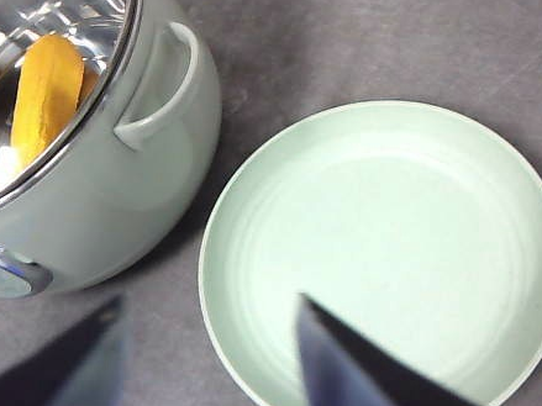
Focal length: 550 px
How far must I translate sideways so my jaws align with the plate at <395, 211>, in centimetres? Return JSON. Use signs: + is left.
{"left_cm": -11.2}
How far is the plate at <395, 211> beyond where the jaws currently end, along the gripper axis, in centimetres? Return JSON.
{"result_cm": 19.8}
